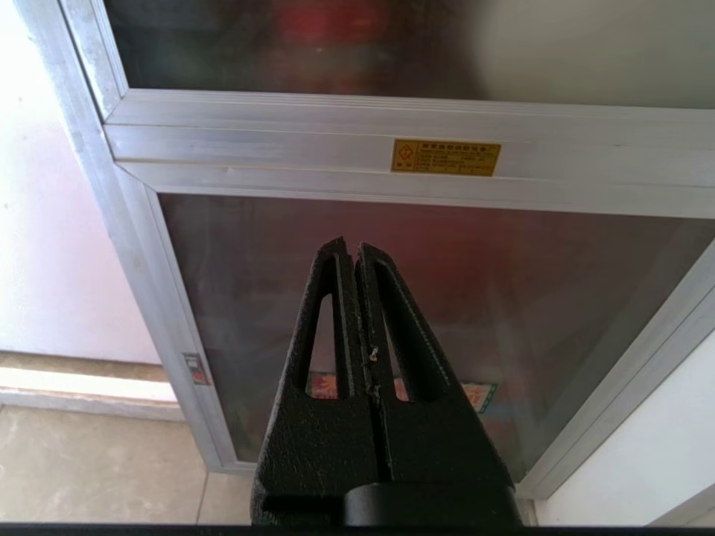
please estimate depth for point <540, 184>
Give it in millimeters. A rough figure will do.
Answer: roughly 439 mm
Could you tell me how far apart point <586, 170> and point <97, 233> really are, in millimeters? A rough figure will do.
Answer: roughly 749 mm
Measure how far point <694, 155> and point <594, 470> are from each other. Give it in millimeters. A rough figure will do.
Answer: roughly 563 mm
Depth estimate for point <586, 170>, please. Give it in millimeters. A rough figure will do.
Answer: roughly 428 mm
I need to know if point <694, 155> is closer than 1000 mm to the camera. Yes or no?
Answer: yes
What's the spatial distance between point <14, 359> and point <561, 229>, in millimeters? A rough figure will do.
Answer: roughly 1225 mm
